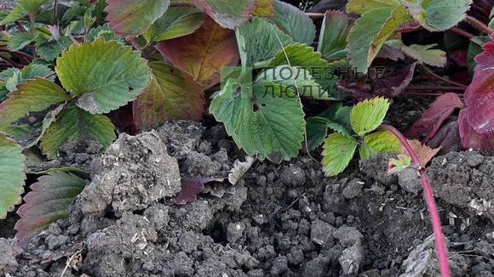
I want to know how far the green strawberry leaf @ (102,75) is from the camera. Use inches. About 28.4 inches.
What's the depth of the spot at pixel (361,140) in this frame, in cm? About 70.3 centimeters.
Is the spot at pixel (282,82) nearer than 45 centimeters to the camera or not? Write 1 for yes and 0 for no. 0
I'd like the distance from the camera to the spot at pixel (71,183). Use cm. About 68.7 centimeters.
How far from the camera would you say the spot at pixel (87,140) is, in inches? About 29.2 inches.
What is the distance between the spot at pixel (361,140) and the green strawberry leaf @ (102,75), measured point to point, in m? About 0.188 meters.
